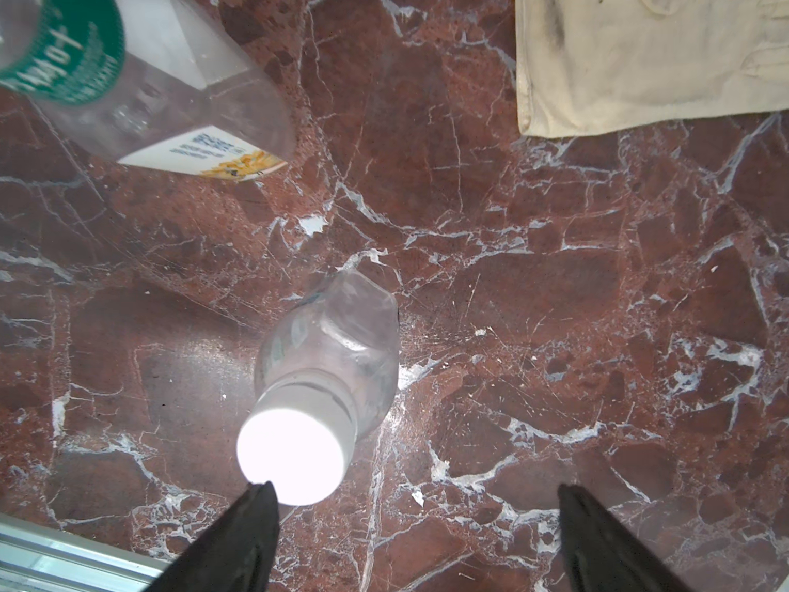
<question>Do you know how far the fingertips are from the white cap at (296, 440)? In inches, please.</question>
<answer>It's 1.9 inches.</answer>
